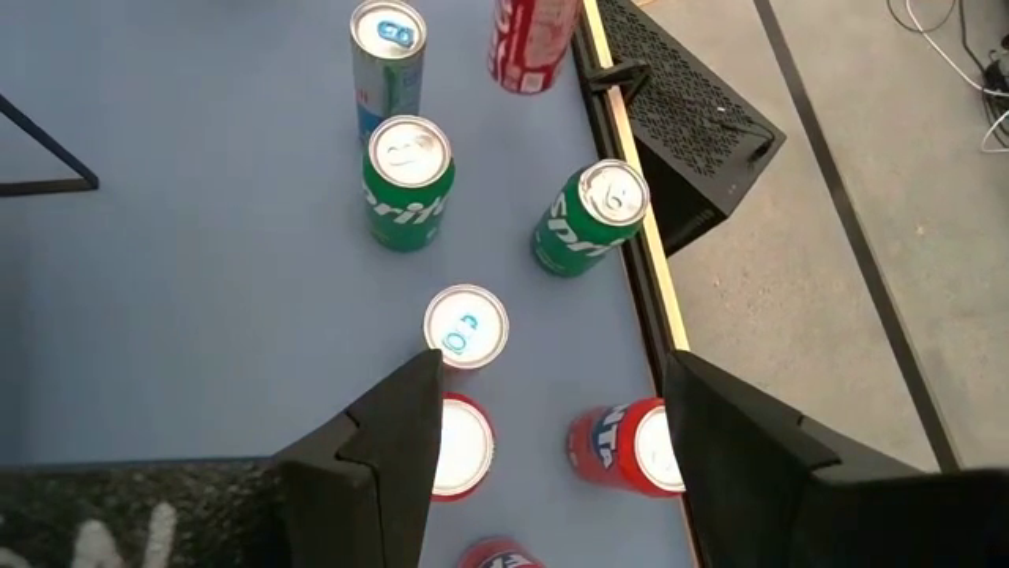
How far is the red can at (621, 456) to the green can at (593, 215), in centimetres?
Roughly 16.3 centimetres.
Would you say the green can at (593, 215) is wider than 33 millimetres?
Yes.
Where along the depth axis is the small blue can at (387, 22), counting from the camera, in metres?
Roughly 0.357 metres.
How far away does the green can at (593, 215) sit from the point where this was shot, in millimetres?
Roughly 361 millimetres.
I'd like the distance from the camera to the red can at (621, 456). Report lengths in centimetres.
Roughly 32.8 centimetres.
